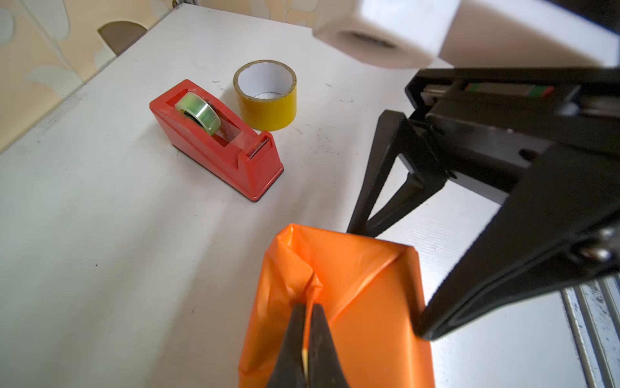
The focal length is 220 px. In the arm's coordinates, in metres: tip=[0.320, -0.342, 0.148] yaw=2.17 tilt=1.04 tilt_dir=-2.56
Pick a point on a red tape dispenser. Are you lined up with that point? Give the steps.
Red tape dispenser: pixel (218, 141)
Where the gripper would land if lowered vertically: (304, 333)
Gap right in the image ≈ -0.095 m
Gap up in the image ≈ 0.171 m
Image right, in the arm's axes = (cos(yaw), sin(yaw)) = (cos(2.17), sin(2.17)) = (-0.564, 0.826)
Image up, in the arm's axes = (-sin(yaw), cos(yaw)) = (-0.826, -0.564)
Move = gap right * image right + gap up * image up = -0.095 * (-0.564, 0.826) + 0.171 * (-0.826, -0.564) = (-0.088, -0.175) m
Goal = tip + move = (0.320, -0.342) + (-0.088, -0.175) = (0.232, -0.517) m
Length of the move = sqrt((-0.088)^2 + (-0.175)^2) = 0.196 m
Lined up (within 0.02 m)? 0.196 >= 0.02, so no
